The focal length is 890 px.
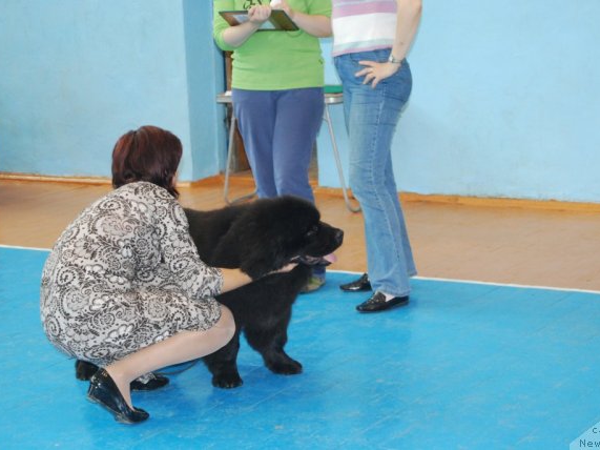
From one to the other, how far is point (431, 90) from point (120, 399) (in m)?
4.09

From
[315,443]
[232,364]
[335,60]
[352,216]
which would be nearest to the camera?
[315,443]

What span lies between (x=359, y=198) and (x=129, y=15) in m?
4.07

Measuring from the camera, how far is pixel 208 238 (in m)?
3.01

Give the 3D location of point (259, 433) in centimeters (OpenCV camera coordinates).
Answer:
(-12, 63, 270)

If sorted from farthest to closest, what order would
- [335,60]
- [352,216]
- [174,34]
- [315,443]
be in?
[174,34]
[352,216]
[335,60]
[315,443]

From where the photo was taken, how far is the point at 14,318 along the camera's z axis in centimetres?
393

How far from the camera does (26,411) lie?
2920mm

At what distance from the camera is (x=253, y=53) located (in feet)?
13.5

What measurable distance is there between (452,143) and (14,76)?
3.93 meters

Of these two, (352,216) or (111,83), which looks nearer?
(352,216)

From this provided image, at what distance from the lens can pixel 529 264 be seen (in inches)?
181

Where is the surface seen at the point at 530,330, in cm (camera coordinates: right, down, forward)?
(92, 42, 357)

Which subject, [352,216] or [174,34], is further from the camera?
[174,34]

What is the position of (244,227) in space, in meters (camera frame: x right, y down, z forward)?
(-0.18, 0.01, 2.86)

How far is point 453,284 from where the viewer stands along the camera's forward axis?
428 cm

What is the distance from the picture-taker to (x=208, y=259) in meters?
2.97

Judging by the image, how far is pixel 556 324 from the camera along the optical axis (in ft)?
11.9

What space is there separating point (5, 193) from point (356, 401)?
198 inches

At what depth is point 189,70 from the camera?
23.5 feet

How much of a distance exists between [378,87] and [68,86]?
458cm

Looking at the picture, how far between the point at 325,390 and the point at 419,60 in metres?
3.71

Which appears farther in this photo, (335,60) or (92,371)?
(335,60)
